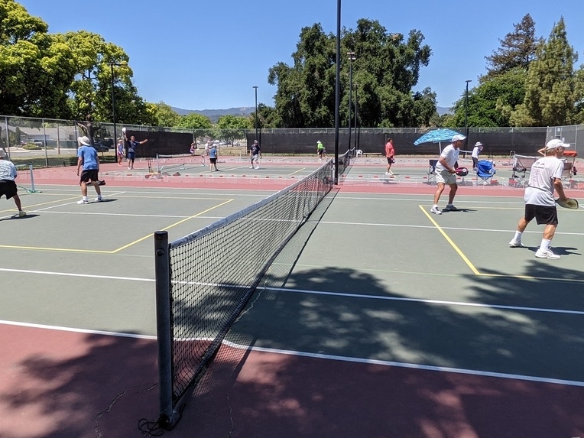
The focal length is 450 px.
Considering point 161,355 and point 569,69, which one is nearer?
point 161,355

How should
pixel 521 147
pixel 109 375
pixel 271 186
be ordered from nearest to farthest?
pixel 109 375, pixel 271 186, pixel 521 147

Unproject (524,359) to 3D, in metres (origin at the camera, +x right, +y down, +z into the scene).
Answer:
(2.10, 1.27, 4.26)

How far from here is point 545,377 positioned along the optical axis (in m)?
3.97

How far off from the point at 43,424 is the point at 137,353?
1.10 metres

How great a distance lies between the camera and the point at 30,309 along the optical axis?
5.11 m

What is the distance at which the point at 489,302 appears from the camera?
5.72m

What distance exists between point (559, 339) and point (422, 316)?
4.28 feet

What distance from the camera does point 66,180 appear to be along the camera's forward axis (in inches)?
854

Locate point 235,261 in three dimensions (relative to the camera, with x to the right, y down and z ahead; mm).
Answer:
(-865, 630, 6658)

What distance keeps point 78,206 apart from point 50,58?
904 inches

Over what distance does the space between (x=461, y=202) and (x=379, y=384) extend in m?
12.5

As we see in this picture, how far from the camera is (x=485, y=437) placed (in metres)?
3.16

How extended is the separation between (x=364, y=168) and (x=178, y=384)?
29069 millimetres

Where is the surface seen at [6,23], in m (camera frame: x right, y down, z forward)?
(-20.10, -13.76, 29.55)

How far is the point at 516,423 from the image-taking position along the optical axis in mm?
3316

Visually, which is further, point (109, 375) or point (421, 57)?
point (421, 57)

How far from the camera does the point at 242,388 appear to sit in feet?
12.0

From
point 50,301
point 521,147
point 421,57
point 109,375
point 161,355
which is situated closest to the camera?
point 161,355

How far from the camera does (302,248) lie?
27.4 feet

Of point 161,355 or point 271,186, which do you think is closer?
point 161,355

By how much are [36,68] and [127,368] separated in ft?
107

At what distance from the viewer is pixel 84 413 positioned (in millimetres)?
3271
